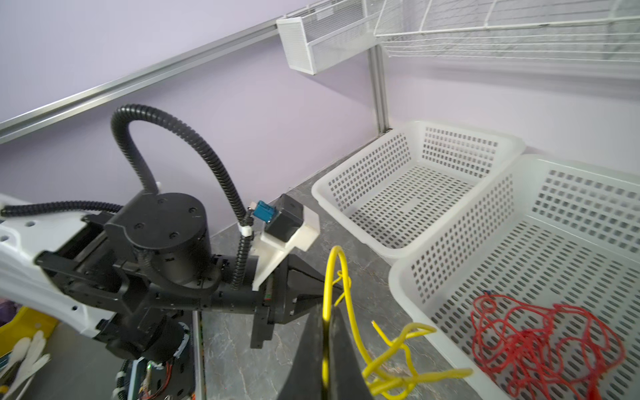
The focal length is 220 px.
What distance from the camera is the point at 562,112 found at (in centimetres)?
40.3

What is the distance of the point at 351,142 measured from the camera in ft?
2.678

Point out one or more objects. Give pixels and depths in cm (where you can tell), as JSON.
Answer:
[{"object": "white basket", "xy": [402, 280], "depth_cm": 30.0}, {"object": "tangled red cable", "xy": [540, 346]}, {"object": "yellow cable", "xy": [415, 328]}]

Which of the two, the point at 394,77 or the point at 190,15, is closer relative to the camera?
the point at 190,15

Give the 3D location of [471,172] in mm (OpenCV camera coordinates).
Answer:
(330, -41, 501)

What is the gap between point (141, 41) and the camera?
45.9 cm

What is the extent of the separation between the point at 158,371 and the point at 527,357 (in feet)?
1.855

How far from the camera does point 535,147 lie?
46.1 cm

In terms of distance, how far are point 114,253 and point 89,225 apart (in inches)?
2.04

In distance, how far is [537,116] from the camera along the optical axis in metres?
0.437

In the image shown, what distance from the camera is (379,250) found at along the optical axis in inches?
12.94

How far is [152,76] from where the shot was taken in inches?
18.57

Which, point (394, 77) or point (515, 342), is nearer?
point (515, 342)

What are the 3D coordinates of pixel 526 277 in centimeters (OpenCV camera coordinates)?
(30.9, 12.2, 34.1)

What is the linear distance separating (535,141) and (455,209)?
0.287m

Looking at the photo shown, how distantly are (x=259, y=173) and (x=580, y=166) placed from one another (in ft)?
2.236

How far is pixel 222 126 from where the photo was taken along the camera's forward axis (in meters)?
0.594

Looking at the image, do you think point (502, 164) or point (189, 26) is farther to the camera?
point (189, 26)
